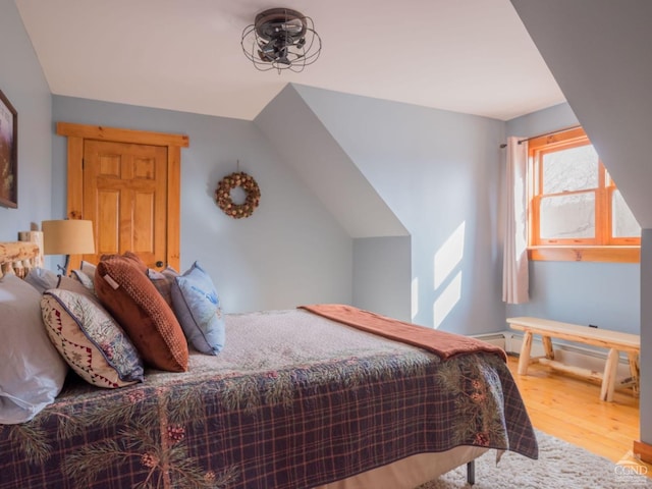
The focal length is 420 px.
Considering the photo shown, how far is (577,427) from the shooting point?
258cm

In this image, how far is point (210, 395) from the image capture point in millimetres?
1349

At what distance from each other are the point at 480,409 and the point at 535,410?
1.40m

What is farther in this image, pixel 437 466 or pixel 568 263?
pixel 568 263

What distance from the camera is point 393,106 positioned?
3750 millimetres

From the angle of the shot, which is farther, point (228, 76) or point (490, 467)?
point (228, 76)

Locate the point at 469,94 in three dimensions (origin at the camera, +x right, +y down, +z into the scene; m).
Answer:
(1.22, -1.28, 3.55)

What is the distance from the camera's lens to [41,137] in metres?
3.03

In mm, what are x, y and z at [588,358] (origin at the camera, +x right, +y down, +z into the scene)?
(2225, 963, 3543)

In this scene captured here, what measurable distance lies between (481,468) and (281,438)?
1257 mm

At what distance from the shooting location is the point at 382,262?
4.30m

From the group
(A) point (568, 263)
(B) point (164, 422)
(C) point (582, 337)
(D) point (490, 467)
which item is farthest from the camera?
(A) point (568, 263)

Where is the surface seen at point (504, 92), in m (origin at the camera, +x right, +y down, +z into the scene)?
(1.50, -1.28, 3.50)

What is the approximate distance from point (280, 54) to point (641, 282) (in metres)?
2.42

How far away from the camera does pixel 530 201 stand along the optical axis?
412cm

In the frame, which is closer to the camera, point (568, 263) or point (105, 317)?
point (105, 317)

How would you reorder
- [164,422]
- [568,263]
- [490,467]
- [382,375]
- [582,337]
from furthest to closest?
[568,263], [582,337], [490,467], [382,375], [164,422]

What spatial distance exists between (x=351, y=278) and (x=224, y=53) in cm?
281

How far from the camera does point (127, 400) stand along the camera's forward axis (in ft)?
4.12

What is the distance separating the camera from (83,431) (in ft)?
3.82

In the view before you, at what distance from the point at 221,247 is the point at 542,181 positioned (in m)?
3.21

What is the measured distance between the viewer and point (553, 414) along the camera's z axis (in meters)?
2.78

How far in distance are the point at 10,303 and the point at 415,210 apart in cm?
323
